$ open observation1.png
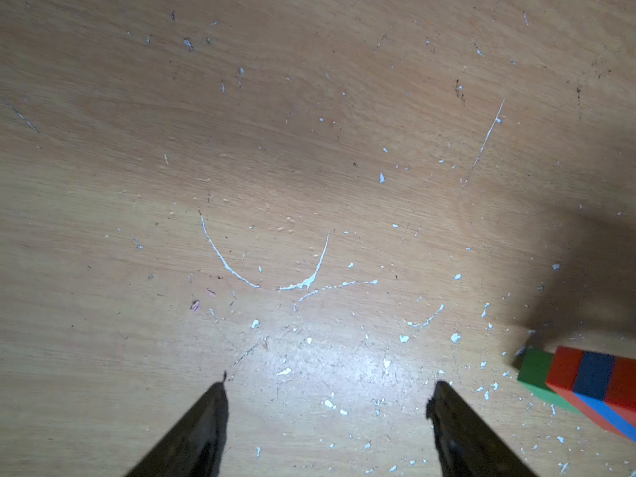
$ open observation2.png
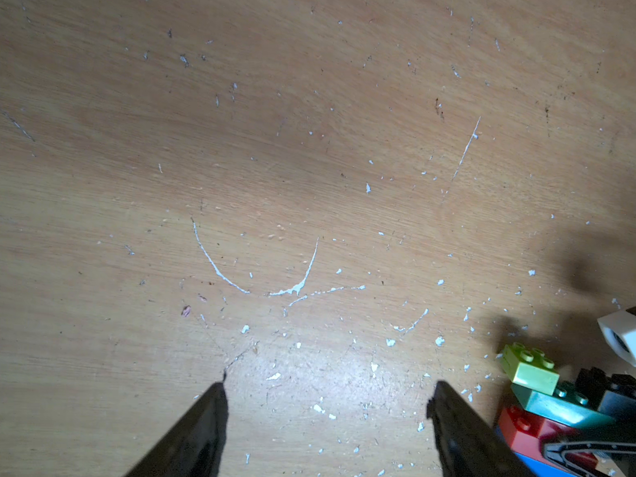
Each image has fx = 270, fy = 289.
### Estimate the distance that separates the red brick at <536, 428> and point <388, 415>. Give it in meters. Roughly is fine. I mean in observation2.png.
0.13 m.

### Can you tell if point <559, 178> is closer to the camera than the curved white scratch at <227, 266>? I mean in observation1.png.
No.

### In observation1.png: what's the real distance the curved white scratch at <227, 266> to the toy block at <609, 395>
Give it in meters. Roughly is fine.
0.29 m.

